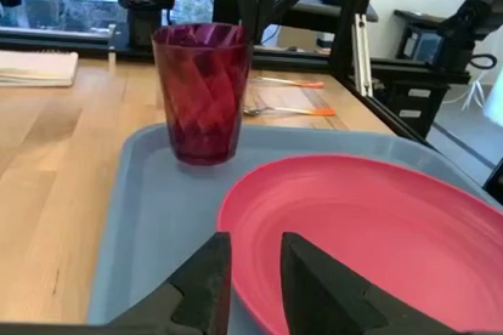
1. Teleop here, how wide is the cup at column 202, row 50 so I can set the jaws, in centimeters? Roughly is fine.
About 7 cm
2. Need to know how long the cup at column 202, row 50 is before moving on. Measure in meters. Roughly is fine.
About 0.13 m
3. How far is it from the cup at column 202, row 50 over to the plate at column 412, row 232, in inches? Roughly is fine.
About 9 in
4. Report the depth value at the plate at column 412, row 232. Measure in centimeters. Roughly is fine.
About 34 cm
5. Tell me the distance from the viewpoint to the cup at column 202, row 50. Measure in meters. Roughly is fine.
About 0.31 m
